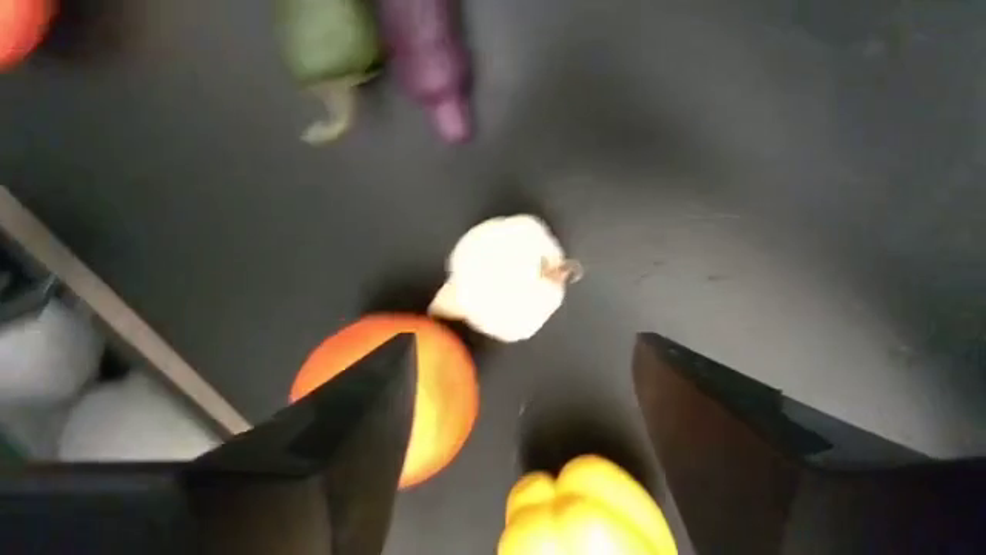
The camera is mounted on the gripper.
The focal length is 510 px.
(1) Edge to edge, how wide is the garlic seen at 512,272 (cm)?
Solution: 4.5 centimeters
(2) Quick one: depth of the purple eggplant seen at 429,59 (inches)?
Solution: 6.8 inches
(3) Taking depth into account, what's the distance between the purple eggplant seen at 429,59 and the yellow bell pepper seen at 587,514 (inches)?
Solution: 7.3 inches
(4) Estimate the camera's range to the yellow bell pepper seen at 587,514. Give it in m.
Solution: 0.204 meters
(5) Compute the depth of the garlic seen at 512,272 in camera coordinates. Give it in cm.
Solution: 18.5 centimeters
